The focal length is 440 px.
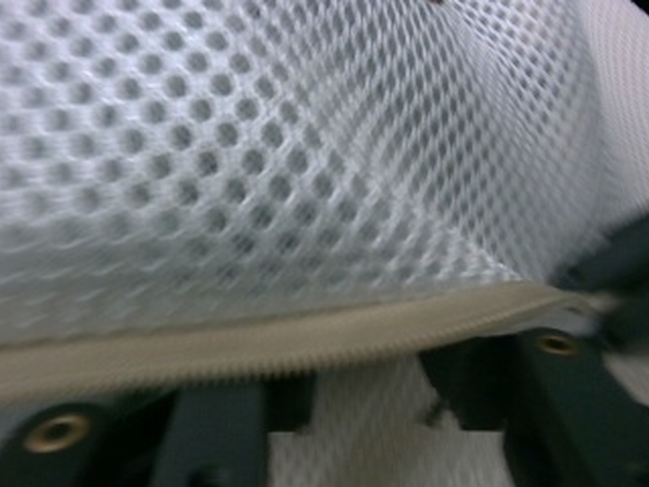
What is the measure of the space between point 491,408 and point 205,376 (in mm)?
51

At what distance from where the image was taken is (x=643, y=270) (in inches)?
4.51

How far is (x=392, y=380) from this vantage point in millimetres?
92

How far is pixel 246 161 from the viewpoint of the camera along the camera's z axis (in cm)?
6.9

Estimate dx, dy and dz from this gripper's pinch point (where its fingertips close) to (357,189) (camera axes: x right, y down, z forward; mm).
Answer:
(-5, -17, -38)

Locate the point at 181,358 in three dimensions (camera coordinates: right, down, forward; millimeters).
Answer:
(-22, 18, 69)

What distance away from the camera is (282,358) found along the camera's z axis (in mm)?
70

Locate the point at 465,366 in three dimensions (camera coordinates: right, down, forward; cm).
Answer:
(2.5, 2.1, 7.6)

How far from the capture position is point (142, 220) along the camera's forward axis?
0.216 ft

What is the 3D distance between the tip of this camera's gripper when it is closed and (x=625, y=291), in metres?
0.07

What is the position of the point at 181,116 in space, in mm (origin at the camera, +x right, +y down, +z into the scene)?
(-22, -19, 67)

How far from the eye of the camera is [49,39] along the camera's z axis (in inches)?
2.53

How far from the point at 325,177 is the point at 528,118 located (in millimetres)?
83

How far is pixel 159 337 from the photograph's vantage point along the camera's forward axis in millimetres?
71

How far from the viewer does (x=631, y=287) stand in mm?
116

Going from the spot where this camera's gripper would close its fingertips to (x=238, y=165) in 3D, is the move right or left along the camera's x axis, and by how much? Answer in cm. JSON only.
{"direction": "left", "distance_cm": 2.5}

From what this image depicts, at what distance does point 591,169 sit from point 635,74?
5.7 cm

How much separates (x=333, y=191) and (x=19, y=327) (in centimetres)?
5.4

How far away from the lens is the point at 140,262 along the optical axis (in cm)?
6.8

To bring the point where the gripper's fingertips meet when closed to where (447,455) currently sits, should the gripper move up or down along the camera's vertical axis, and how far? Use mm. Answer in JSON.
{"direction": "down", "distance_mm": 39}
